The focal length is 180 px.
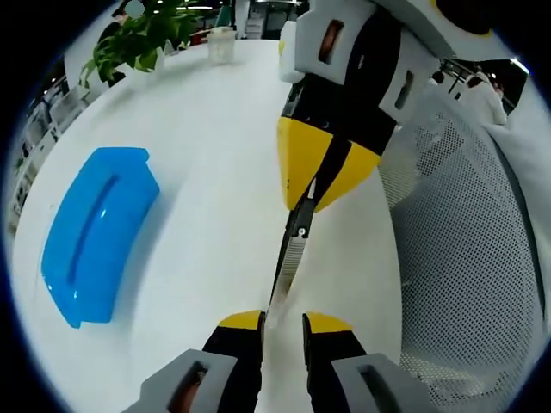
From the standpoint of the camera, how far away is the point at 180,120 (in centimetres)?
21.7

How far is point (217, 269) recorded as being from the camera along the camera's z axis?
136 millimetres

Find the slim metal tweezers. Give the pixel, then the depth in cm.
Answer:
(287,258), 10.1 cm

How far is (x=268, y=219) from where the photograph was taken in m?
0.162

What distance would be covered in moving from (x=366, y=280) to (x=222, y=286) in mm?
124

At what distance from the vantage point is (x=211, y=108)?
0.236 m

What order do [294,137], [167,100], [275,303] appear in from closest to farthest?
[294,137]
[275,303]
[167,100]

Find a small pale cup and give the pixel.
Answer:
(221, 43)

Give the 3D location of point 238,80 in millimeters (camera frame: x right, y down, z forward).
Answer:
(-107, -323, 303)

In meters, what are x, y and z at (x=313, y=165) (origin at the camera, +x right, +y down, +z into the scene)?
(0.012, -0.026, 0.076)

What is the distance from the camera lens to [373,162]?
81mm

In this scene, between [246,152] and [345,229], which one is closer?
[345,229]

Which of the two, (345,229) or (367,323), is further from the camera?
(345,229)

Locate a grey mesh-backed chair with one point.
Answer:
[465,258]

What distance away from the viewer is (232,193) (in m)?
0.169

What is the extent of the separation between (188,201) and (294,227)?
0.392ft

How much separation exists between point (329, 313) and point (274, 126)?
23.6 cm

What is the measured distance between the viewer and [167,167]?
17.4 centimetres

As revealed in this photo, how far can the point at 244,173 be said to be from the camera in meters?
0.182

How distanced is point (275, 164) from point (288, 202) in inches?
4.58
